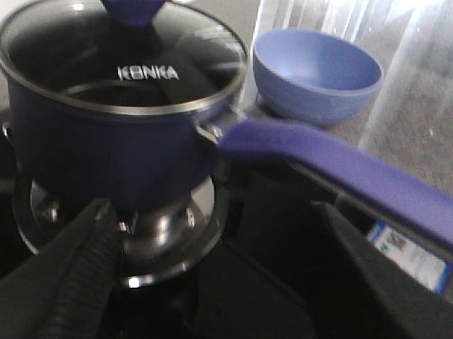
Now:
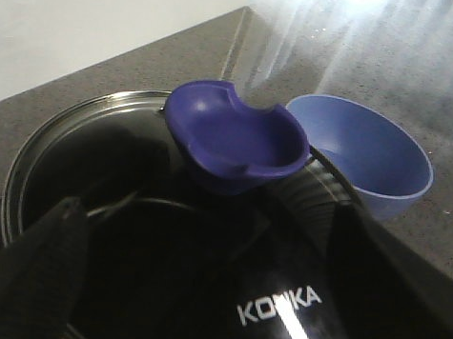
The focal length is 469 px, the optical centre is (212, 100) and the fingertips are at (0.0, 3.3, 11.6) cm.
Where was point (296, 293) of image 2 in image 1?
[159, 67]
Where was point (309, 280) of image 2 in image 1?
[172, 64]
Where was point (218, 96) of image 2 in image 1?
out of view
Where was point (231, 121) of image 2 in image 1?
out of view
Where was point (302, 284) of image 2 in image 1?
[166, 64]
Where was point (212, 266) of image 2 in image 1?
[109, 52]
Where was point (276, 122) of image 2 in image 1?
out of view
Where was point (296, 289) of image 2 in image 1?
[160, 65]
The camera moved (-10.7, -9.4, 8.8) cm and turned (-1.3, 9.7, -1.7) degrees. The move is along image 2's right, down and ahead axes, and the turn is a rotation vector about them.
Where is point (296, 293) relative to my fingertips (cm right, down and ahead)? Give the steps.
In image 1: (159, 67)
Lens distortion: small
With the camera's turn undone = (159, 67) rotated by (1.3, -9.7, 1.7) degrees = (77, 52)
Shift in y = 52 - 293 = -241 px
Pixels from centre = 52 - 100 = -48 px
Depth = (focal length * move down - pixels from centre * move ahead) / shift = (469 * (-9.4) - (-48) * 8.8) / (-241) = (-4408.6 - (-422.4)) / (-241) = -3986.2 / (-241) = 16.5 cm
Right of the camera = (x - centre x) * depth / focal length = (296 - 212) * 16.5 / 469 = 3.0 cm
Down from the camera = (y - centre y) * depth / focal length = (293 - 100) * 16.5 / 469 = 6.8 cm
From the fingertips = (right, down, depth) - fingertips = (3.0, 6.8, 16.5) - (0.0, 3.3, 11.6) = (3.0, 3.5, 4.9) cm
Between the fingers? no
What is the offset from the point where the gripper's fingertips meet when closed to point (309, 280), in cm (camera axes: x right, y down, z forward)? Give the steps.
In image 1: (172, 64)
Lens distortion: small
With the camera's turn undone = (172, 64) rotated by (1.3, -9.7, 1.7) degrees = (91, 50)
Shift in y = 50 - 280 = -230 px
Pixels from centre = 50 - 100 = -50 px
Depth = (focal length * move down - pixels from centre * move ahead) / shift = (469 * (-9.4) - (-50) * 8.8) / (-230) = (-4408.6 - (-440)) / (-230) = -3968.6 / (-230) = 17.3 cm
Right of the camera = (x - centre x) * depth / focal length = (309 - 212) * 17.3 / 469 = 3.6 cm
Down from the camera = (y - centre y) * depth / focal length = (280 - 100) * 17.3 / 469 = 6.6 cm
From the fingertips = (right, down, depth) - fingertips = (3.6, 6.6, 17.3) - (0.0, 3.3, 11.6) = (3.6, 3.3, 5.7) cm
Between the fingers? no
